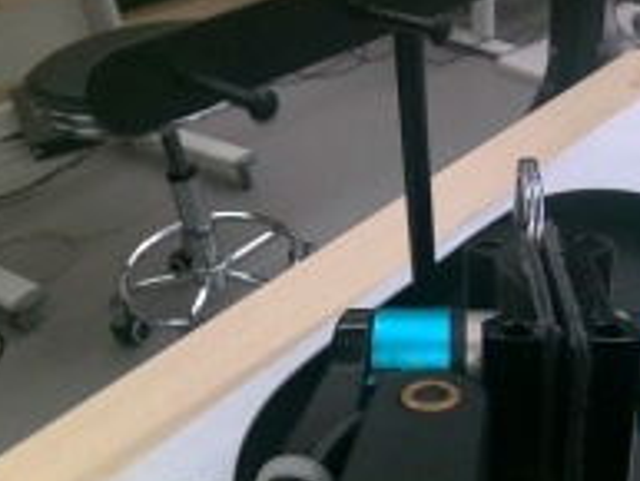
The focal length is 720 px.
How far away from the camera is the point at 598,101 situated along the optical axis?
597 millimetres

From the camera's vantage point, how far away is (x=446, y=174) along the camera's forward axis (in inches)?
20.91

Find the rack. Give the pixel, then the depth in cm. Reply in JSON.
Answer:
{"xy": [346, 21], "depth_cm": 24.0}

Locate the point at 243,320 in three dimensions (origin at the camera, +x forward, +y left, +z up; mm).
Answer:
(420, 41, -45)

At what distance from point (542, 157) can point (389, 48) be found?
6.403ft

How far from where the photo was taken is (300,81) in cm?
224.4

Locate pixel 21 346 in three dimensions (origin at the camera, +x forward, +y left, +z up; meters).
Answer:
(1.412, 0.524, -0.194)

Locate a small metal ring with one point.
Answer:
(528, 190)

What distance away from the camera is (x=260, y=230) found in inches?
61.09

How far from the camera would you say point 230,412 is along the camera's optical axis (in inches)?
13.84

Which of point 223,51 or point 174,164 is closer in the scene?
point 223,51

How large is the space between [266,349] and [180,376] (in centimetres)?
4.5

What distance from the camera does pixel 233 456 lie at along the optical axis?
1.077 feet

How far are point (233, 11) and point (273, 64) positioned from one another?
2.0 cm

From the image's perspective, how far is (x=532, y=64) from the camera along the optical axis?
2.145 meters

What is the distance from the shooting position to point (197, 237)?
1310 millimetres

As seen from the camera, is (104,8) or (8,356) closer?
(8,356)

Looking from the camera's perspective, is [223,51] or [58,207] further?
[58,207]

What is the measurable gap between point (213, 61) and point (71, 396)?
1.173 meters
